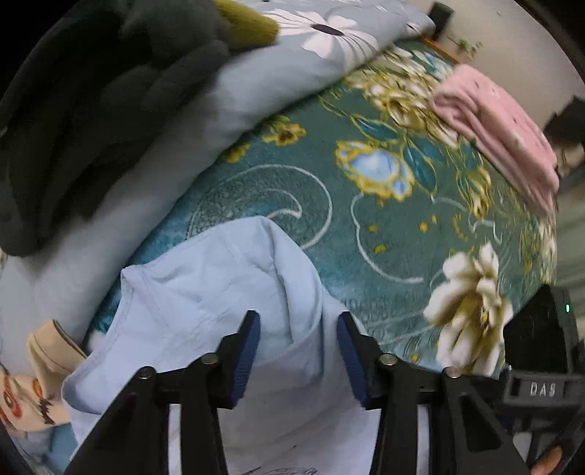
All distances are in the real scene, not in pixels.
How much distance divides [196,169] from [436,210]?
234mm

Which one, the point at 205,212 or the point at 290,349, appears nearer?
the point at 290,349

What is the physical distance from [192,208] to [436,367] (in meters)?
0.26

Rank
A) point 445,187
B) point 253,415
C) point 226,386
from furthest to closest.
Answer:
point 445,187
point 253,415
point 226,386

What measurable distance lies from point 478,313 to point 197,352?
0.887ft

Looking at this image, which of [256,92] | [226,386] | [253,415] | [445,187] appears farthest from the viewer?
[445,187]

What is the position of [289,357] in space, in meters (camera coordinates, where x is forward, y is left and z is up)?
(0.137, 0.003, -0.069)

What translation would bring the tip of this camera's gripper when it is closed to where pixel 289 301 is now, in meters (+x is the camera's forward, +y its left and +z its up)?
(0.015, 0.002, 0.002)

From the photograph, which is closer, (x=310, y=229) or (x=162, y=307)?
(x=162, y=307)

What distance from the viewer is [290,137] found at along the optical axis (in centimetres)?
20.1

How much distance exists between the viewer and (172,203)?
0.541 ft

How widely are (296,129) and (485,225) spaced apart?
0.820 ft

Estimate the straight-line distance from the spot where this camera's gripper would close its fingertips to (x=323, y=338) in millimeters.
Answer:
31

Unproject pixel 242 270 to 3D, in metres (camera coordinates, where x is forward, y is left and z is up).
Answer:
(0.158, 0.037, -0.013)

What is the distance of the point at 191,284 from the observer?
154 mm

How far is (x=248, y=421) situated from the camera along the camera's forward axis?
5.05 inches

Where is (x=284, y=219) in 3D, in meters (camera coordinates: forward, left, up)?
(0.181, 0.008, 0.027)

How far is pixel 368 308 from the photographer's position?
0.17 m

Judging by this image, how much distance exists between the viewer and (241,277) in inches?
6.19

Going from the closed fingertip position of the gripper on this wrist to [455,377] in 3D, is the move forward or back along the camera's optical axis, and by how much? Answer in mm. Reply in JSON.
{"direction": "back", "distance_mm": 69}

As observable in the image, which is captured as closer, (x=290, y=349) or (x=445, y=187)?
(x=290, y=349)

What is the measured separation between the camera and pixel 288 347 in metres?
0.14

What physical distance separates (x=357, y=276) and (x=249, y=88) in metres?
0.19

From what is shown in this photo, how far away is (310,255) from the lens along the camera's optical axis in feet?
0.58

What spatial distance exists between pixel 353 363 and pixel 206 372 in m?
0.06

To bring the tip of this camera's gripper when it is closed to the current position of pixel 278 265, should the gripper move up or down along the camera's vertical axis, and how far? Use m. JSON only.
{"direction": "up", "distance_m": 0.026}

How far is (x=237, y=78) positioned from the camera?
0.520 feet
